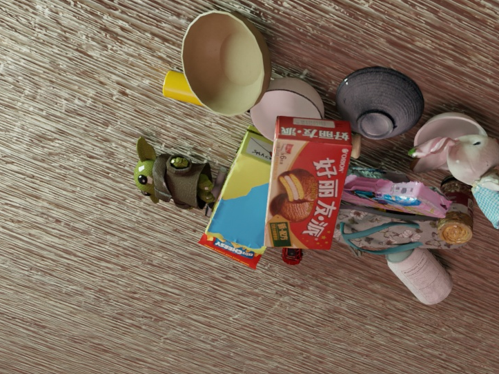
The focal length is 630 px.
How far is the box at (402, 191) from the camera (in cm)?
101.4
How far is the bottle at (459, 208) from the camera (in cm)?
103.2
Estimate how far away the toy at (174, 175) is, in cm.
114.6
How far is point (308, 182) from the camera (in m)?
0.96
